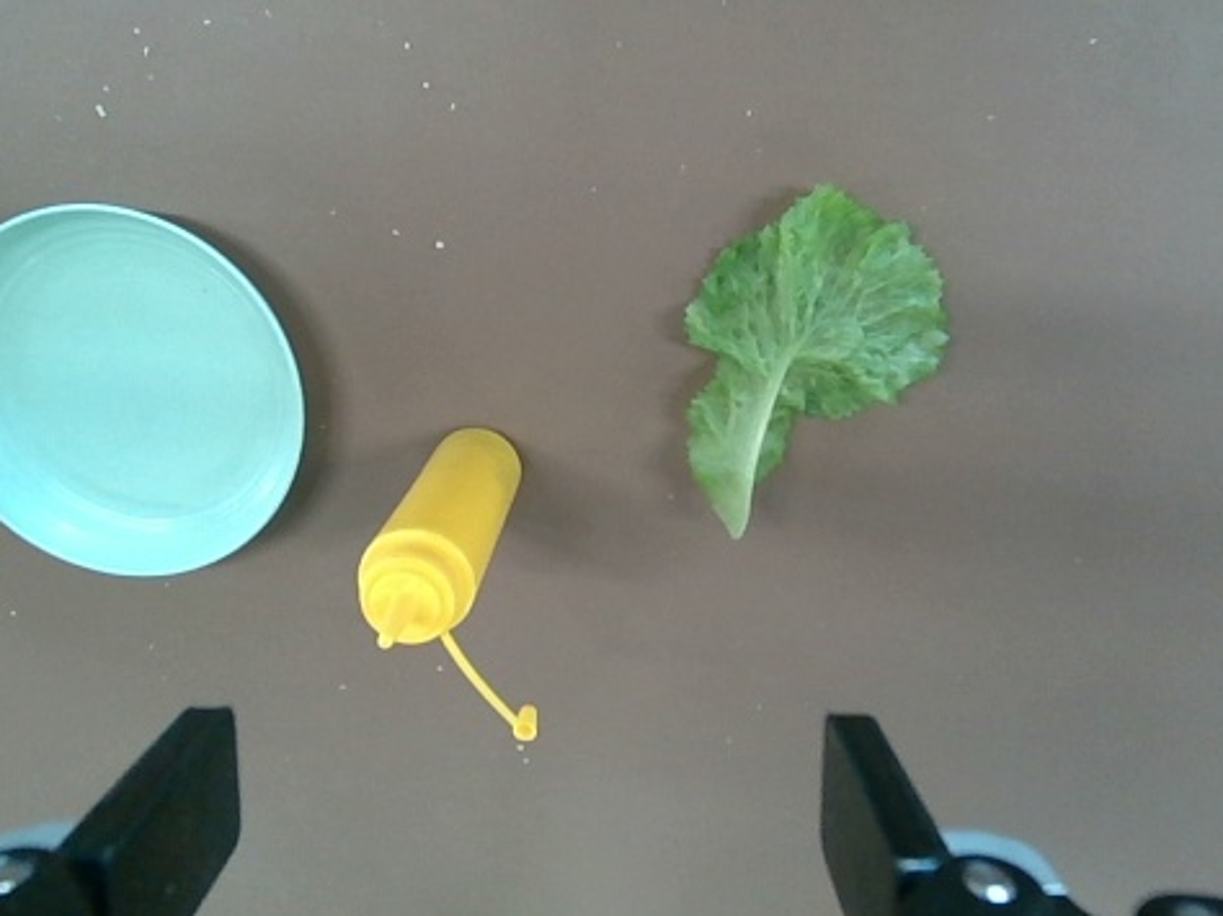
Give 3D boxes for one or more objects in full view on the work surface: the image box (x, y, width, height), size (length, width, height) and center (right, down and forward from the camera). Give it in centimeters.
- yellow squeeze bottle: [359, 428, 178, 313], [9.2, 4.3, 15.4], [-5.3, 3.7, 46.0] cm
- green lettuce leaf: [686, 186, 261, 351], [15.1, 10.4, 3.3], [8.6, -5.4, 48.2] cm

